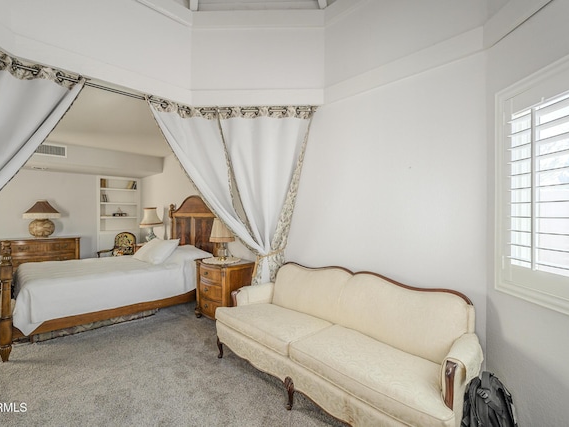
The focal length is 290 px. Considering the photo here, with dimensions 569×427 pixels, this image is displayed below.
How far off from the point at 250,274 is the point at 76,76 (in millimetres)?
2485

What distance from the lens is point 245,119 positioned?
2.81 m

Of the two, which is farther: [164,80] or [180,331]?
[180,331]

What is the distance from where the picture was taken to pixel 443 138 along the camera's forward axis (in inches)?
81.9

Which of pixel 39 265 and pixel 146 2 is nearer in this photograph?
pixel 146 2

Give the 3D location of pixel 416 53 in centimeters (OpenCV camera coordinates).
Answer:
(98, -119, 222)

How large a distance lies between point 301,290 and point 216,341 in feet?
3.59

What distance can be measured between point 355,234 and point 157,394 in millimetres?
1966

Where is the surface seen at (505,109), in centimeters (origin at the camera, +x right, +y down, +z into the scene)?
(128, -60, 175)

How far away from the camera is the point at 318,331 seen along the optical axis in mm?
2158

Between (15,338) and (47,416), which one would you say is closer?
(47,416)

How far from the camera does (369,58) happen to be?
8.27 feet

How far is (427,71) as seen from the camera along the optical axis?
2179mm

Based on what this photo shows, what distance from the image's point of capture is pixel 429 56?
2.14 metres

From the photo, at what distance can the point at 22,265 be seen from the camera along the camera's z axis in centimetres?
364

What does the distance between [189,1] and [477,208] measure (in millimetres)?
2938

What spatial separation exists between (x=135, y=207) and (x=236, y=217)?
14.9ft

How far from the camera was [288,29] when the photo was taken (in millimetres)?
2805

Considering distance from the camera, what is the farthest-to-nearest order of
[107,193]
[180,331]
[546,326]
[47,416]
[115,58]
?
[107,193], [180,331], [115,58], [47,416], [546,326]

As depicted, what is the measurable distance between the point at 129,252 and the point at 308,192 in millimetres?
4368

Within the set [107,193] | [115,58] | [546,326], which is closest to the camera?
[546,326]

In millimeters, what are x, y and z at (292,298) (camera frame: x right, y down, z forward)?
(69, 774, 2676)

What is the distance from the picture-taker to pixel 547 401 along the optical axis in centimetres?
150
